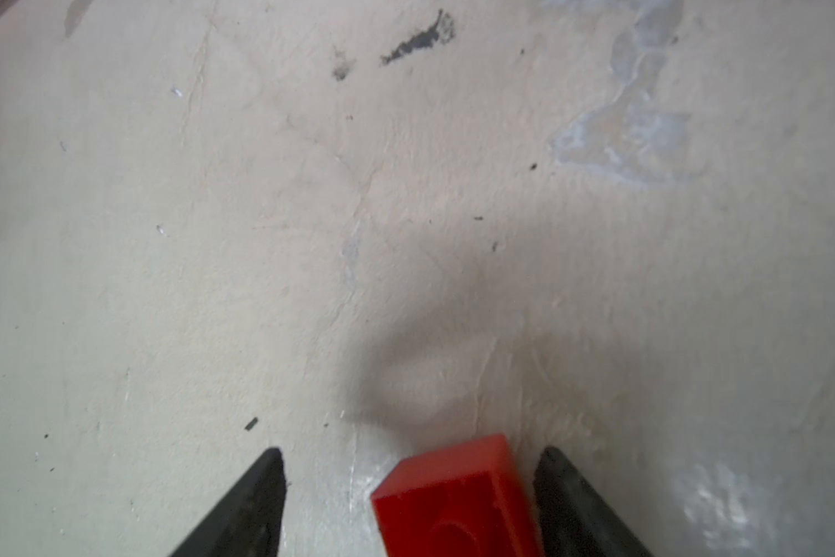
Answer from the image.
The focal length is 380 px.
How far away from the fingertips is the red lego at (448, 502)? approximately 1.3 cm
